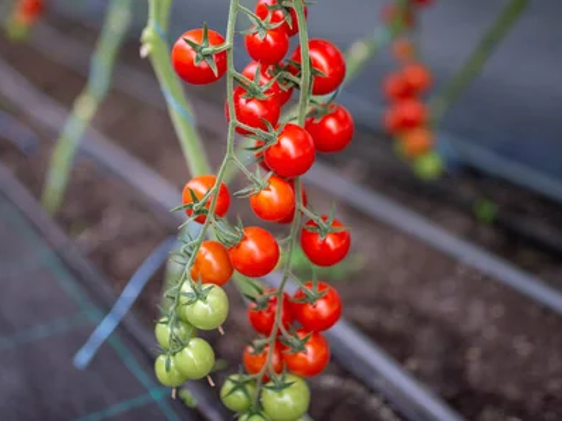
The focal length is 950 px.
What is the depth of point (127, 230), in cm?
108.8
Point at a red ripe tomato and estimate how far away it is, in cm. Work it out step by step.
Pixel: (189, 58)
Edges: (184, 34), (212, 82)
Apparent span = √((212 - 184)² + (82 - 34)²) = 56 px
Physical span ≈ 2.8 cm
Distance from the camera = focal length · physical span / apparent span = 950 · 2.8 / 56 = 47.5 cm
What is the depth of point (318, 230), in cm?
50.4
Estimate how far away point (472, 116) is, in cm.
140.3
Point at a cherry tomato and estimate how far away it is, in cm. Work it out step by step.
Pixel: (324, 65)
Edges: (311, 38), (336, 89)
Apparent span = √((336 - 311)² + (89 - 38)²) = 57 px
Physical span ≈ 3.0 cm
Distance from the camera = focal length · physical span / apparent span = 950 · 3.0 / 57 = 50.0 cm
